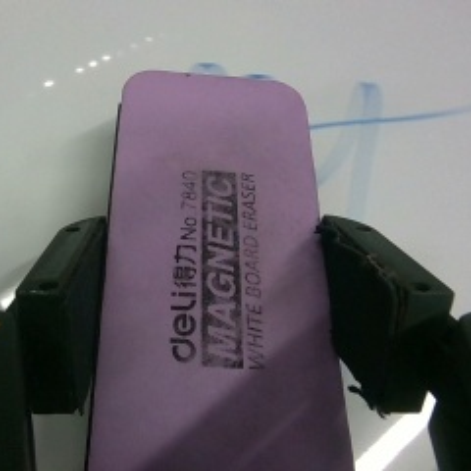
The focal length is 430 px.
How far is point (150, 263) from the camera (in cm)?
8.4
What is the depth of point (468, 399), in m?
0.057
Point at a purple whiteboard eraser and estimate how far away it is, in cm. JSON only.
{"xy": [220, 383], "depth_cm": 7.7}
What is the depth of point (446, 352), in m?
0.064
